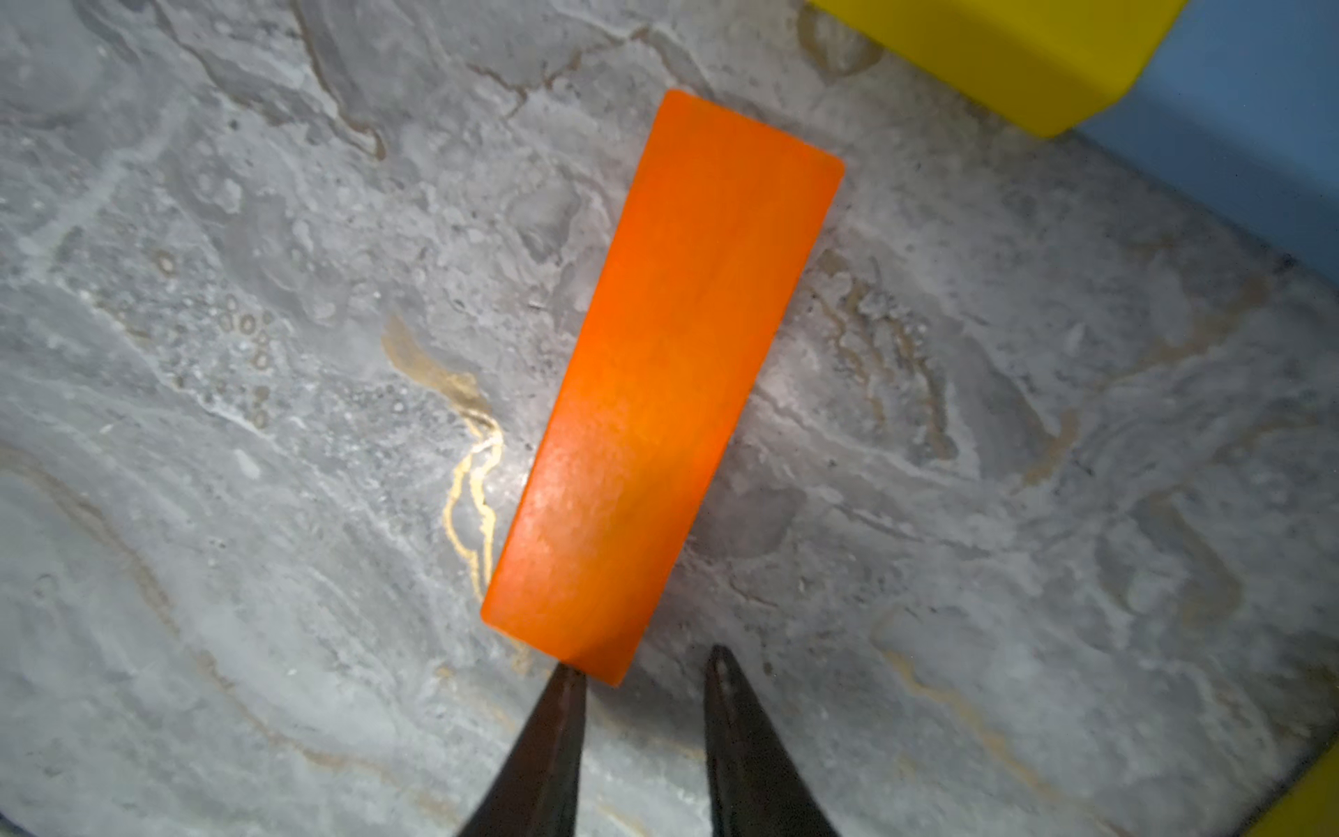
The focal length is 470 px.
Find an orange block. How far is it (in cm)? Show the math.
Pixel: (674, 376)
Opposite edges: (572, 356), (736, 425)
Size in pixels = sqrt((736 - 572)^2 + (425 - 356)^2) = 178 px
Actual size ≈ 3.0 cm
Distance from the camera = focal length * actual size / size in pixels = 470 * 3.0 / 178 = 7.9 cm
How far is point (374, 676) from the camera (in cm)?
10.6
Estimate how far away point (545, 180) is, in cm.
8.6
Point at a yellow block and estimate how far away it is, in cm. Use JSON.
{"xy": [1015, 66], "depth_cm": 6.6}
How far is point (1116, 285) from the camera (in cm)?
7.9
